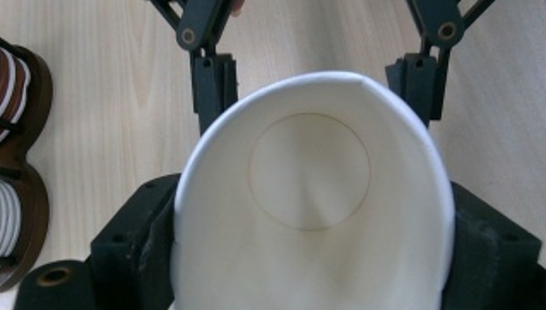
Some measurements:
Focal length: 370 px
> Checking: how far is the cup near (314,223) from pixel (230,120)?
7.1cm
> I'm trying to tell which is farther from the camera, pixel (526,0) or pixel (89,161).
pixel (89,161)
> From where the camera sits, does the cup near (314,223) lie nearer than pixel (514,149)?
yes
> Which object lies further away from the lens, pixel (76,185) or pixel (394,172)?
pixel (76,185)
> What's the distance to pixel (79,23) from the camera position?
31.5cm
